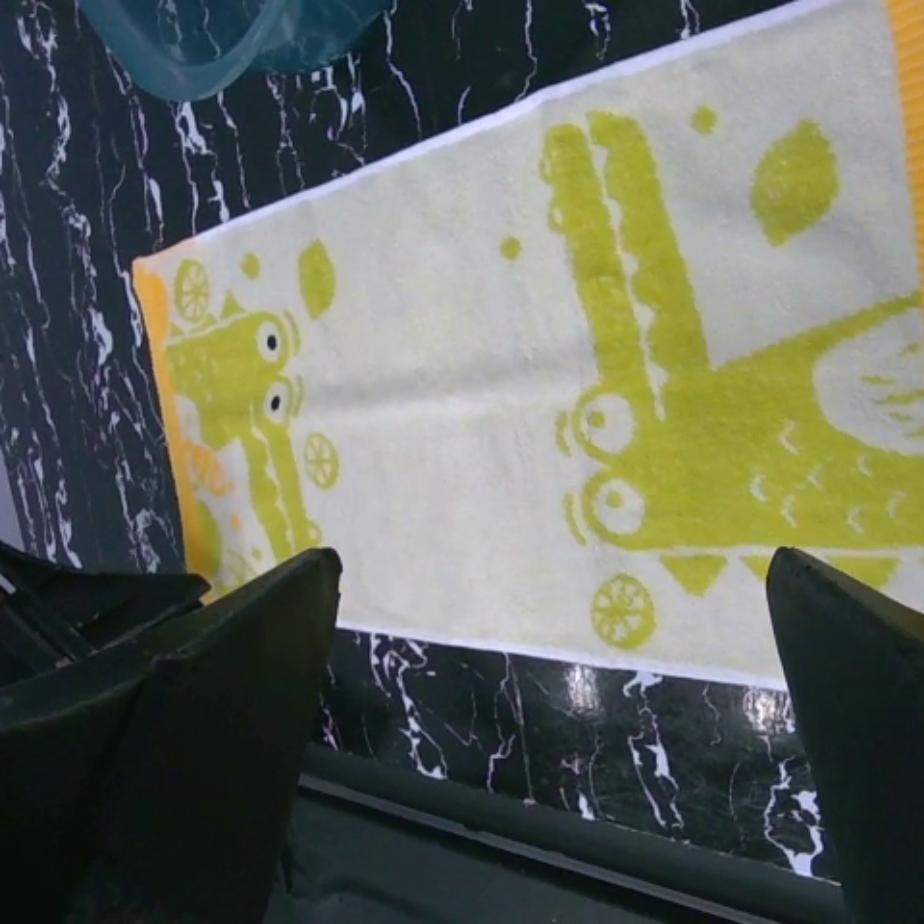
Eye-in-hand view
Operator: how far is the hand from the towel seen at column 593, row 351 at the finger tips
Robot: The distance separating the towel from the fingertips is 17.9 cm.
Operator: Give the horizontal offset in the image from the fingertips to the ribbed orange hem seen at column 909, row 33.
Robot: For the fingers to line up with the ribbed orange hem seen at column 909, row 33, the hand should shift 11.0 cm to the right.
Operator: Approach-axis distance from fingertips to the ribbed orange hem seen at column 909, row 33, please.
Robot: Only counting the approach direction, the ribbed orange hem seen at column 909, row 33 is forward of the fingertip plane by 16.8 cm.
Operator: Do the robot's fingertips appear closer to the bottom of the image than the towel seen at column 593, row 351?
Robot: Yes.
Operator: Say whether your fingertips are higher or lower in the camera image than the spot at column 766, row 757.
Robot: The fingertips are higher in the camera image.
